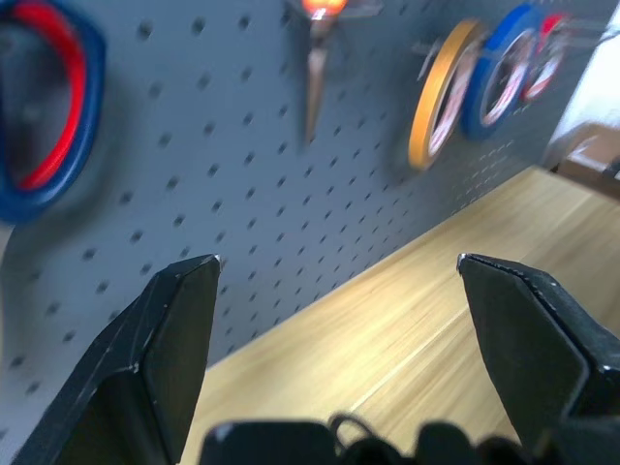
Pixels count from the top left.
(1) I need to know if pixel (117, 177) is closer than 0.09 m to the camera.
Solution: no
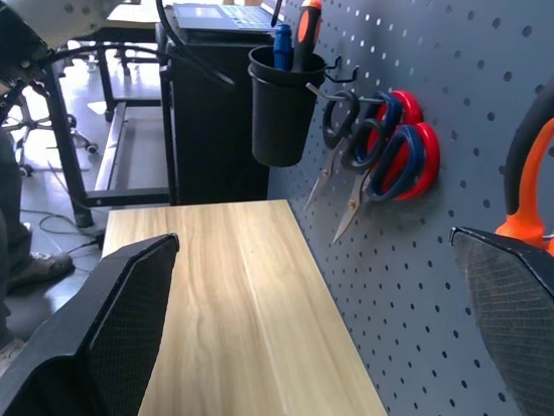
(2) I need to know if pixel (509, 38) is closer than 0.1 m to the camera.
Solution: no
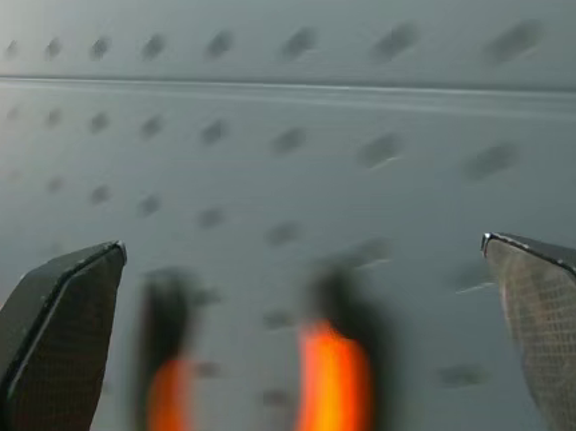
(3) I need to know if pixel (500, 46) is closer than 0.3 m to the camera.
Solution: yes
